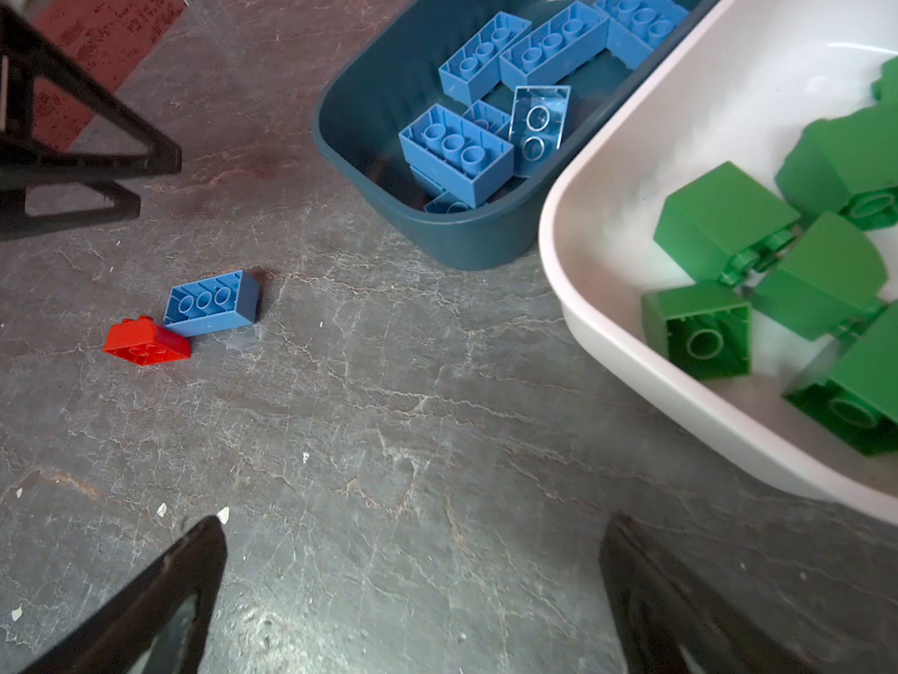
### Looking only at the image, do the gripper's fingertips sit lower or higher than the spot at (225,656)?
Higher.

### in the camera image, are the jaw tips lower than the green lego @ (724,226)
Yes.

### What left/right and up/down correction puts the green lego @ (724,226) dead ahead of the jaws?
Right by 14.1 centimetres, up by 4.6 centimetres.

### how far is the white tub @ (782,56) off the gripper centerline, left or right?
Right by 21.4 centimetres.

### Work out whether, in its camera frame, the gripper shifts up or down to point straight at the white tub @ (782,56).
Up.

